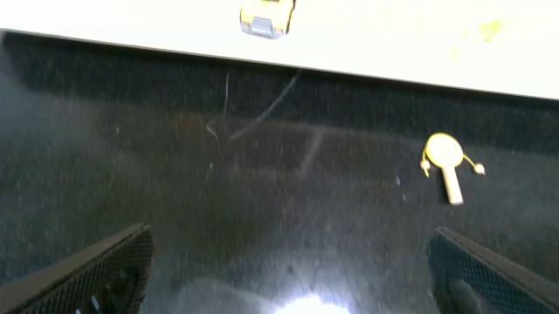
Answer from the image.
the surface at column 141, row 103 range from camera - 417 mm
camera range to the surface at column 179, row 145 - 397 mm
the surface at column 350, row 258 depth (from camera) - 353 mm
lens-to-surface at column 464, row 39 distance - 369 mm
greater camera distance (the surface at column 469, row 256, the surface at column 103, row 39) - the surface at column 103, row 39
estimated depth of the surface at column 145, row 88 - 426 mm
